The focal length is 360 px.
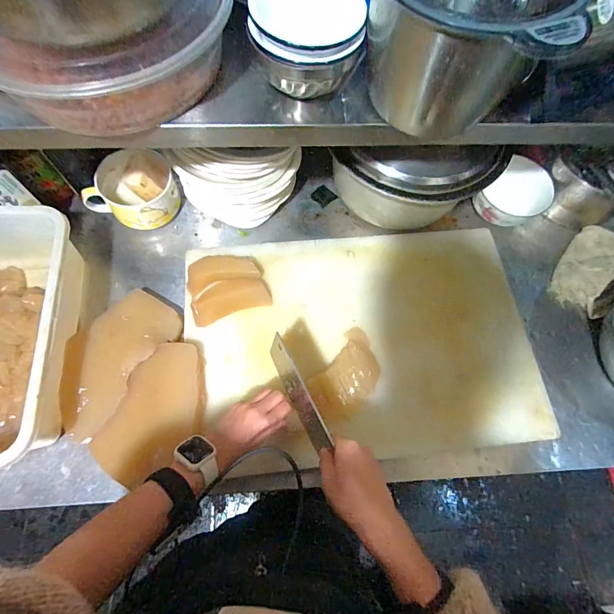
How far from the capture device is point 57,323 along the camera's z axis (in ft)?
1.711

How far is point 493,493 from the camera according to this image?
50.14 inches

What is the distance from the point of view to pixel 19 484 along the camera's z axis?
54.1 cm

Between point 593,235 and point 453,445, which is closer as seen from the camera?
point 453,445

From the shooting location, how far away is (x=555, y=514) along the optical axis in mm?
1234

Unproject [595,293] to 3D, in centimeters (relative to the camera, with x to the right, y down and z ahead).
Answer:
(53.7, -2.5, 67.2)

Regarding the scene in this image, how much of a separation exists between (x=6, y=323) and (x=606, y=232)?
1.120 meters

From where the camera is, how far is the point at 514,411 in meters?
0.596

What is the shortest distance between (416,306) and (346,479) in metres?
0.374

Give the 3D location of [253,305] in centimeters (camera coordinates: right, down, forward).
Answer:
(-9.4, -0.2, 64.1)

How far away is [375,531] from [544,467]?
0.386 metres

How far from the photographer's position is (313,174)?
2.581 ft

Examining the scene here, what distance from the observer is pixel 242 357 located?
1.985 ft

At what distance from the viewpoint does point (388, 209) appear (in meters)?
0.682

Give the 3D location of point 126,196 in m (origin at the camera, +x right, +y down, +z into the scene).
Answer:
(-0.355, -0.216, 0.710)

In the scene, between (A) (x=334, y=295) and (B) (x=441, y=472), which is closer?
(B) (x=441, y=472)

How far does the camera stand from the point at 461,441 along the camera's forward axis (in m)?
0.593

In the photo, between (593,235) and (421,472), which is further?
(593,235)

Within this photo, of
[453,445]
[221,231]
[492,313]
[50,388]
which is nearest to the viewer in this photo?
[50,388]

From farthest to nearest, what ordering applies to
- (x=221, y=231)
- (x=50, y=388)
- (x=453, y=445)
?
(x=221, y=231)
(x=453, y=445)
(x=50, y=388)

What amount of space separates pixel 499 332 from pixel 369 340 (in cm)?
23.4

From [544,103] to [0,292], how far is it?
34.06 inches

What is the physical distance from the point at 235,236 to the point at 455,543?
1.247 metres
